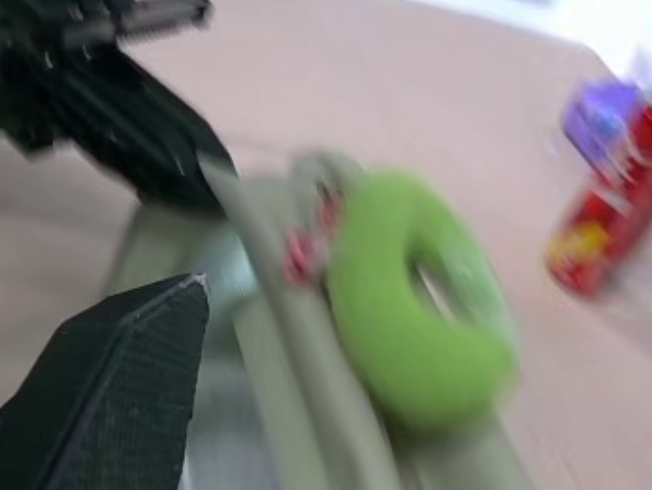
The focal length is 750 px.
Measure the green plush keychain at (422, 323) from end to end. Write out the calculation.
Actual size: about 7.0 cm
Endpoints: (369, 173), (457, 420)
Apparent size = sqrt((457 - 369)^2 + (420 - 173)^2) = 262 px
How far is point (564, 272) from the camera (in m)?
0.52
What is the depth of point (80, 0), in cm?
24.9
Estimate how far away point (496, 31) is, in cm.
90.8
